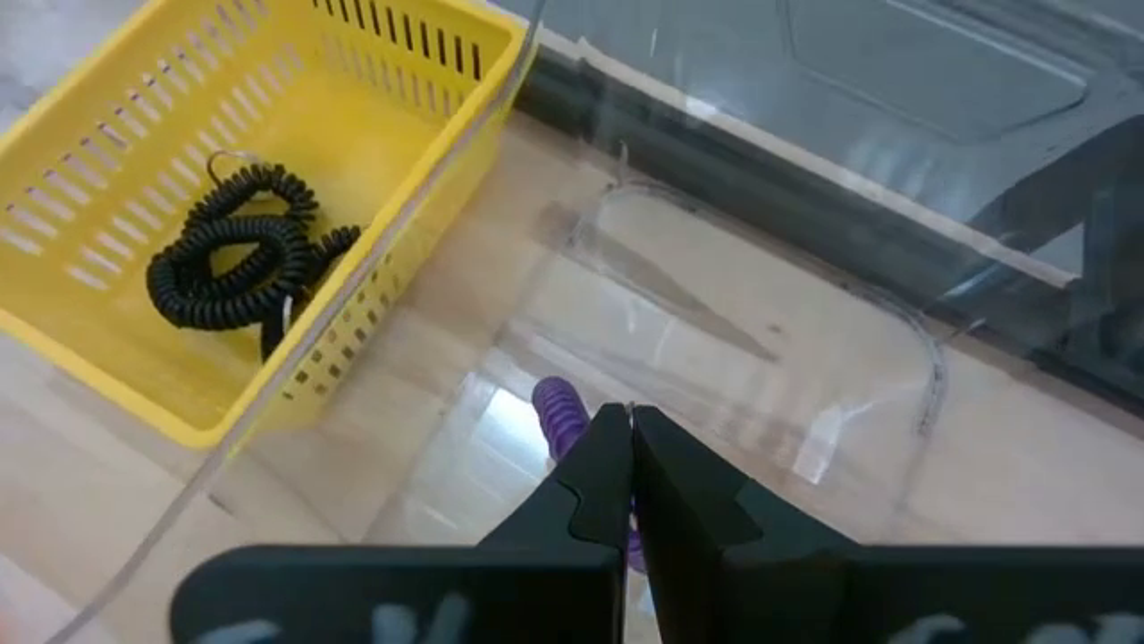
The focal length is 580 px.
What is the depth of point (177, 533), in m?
0.181
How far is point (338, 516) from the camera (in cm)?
18.3
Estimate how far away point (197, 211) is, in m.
0.204
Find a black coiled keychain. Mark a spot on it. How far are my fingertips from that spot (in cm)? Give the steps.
Where the fingertips would meet: at (631, 425), depth ≈ 10.9 cm
Black coiled keychain: at (204, 301), depth ≈ 18.4 cm
Ahead = object depth − fingertip depth = 18.4 − 10.9 = 7.5 cm
Right of the fingertips ≈ -12.9 cm
Down from the fingertips ≈ -2.7 cm
Straight-line distance = √(ahead² + right² + down²) = √(7.5² + (-12.9)² + (-2.7)²) = 15.2 cm
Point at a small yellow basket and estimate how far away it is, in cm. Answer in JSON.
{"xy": [340, 86], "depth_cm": 23.5}
